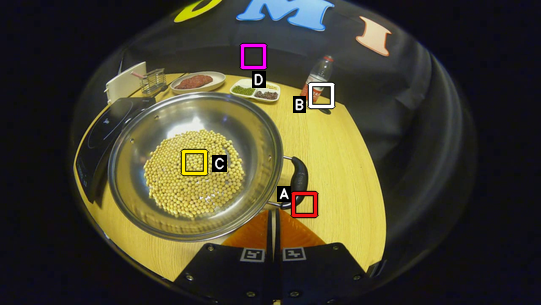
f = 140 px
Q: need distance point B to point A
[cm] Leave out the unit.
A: 53.8
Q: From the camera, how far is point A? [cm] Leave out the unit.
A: 20.3
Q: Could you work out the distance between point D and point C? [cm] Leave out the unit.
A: 51.5
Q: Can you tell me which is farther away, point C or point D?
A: point D
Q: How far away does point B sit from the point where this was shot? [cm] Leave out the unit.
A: 52.9
